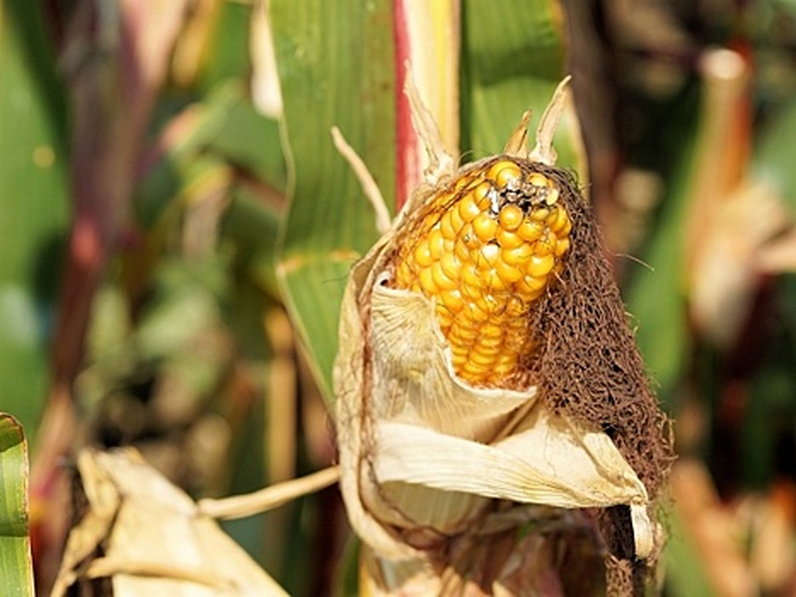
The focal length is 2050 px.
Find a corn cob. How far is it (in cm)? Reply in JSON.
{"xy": [486, 261], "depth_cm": 55.6}
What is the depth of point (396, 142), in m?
0.657
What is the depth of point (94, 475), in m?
0.660
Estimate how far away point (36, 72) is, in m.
0.782
